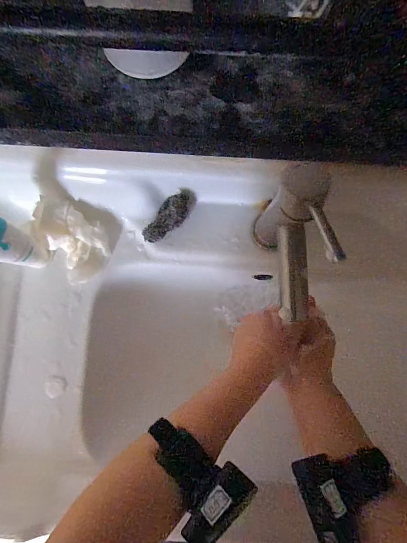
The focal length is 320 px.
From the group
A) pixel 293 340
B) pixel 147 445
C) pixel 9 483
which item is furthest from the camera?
pixel 9 483

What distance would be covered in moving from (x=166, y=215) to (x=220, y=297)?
17.4 cm

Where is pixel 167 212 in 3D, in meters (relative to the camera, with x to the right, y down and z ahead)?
(-0.049, -0.080, 0.435)

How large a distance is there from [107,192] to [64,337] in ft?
0.68

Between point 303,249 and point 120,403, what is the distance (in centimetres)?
34.4

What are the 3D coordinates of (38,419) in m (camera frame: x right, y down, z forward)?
(-0.219, 0.195, 0.422)

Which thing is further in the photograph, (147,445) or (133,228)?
(133,228)

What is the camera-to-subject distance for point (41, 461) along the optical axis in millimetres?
415

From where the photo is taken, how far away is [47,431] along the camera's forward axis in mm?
422

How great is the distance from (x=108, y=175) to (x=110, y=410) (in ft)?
1.08

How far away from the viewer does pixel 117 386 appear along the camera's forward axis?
0.47 metres

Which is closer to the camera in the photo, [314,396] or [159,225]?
[314,396]

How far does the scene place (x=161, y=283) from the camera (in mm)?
502

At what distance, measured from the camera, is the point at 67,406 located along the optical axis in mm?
433

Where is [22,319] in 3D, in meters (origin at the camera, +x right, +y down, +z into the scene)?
(-0.251, 0.067, 0.442)

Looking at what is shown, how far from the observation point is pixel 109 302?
0.46m

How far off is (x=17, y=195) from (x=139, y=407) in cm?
38.3

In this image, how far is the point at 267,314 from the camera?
368mm

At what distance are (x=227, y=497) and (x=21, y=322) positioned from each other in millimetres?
342

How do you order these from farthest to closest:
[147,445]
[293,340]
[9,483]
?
[9,483] → [293,340] → [147,445]

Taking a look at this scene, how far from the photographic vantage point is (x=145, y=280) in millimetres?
489

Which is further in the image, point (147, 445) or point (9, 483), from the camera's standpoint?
point (9, 483)

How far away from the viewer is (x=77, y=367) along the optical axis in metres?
0.44
